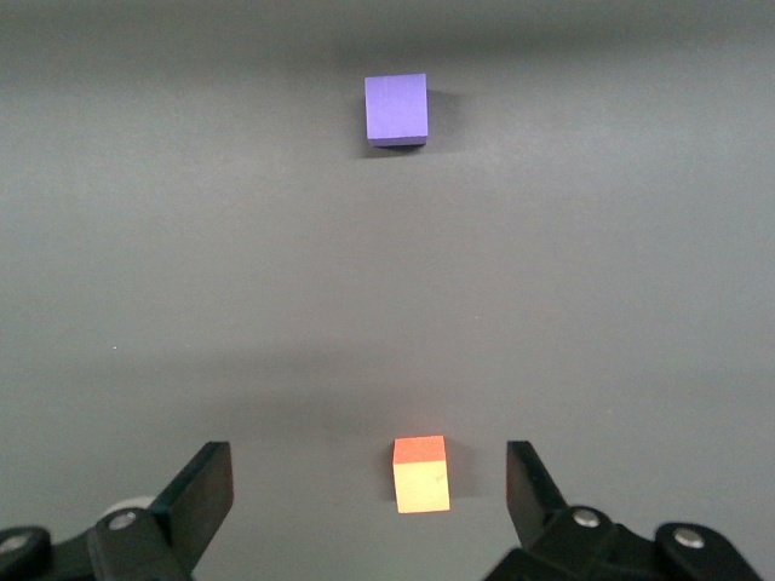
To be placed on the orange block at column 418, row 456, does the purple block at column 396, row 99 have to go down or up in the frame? down
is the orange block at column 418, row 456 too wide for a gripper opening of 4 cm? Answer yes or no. yes
